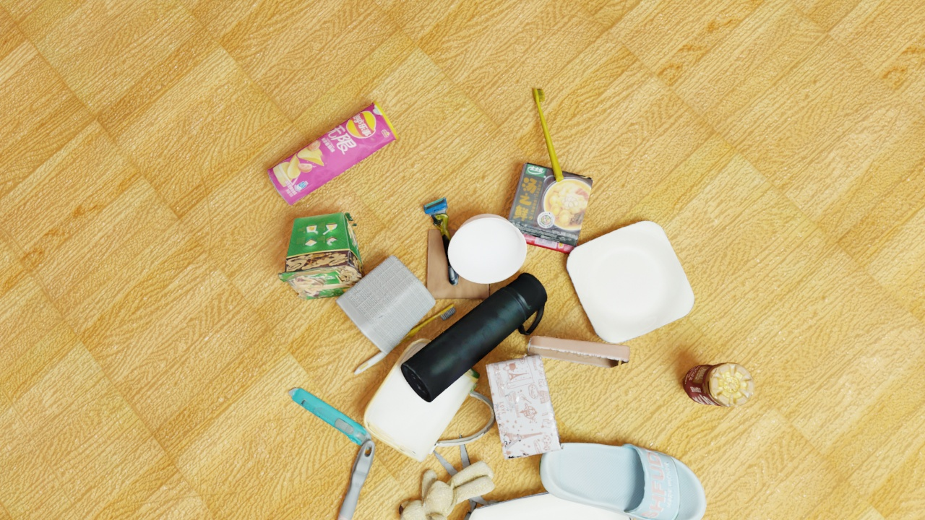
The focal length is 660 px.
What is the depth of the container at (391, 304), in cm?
101.3
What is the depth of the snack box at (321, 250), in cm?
103.9
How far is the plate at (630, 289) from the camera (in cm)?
102.5
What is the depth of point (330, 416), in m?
1.03
